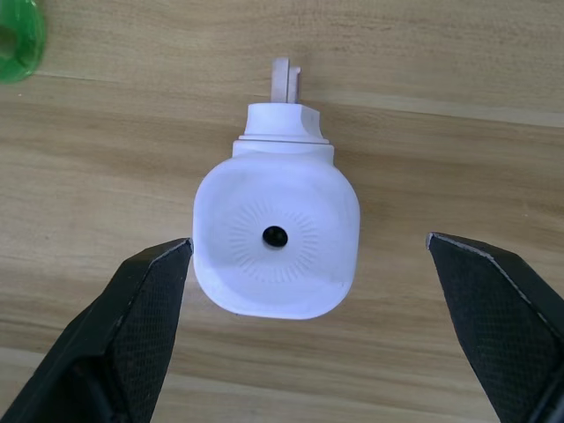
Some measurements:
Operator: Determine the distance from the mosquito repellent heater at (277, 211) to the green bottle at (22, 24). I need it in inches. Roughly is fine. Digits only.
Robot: 5
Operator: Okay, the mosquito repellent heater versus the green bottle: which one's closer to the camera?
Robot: mosquito repellent heater
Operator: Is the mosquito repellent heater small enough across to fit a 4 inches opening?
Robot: yes
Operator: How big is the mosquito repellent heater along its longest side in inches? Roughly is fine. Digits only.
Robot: 4
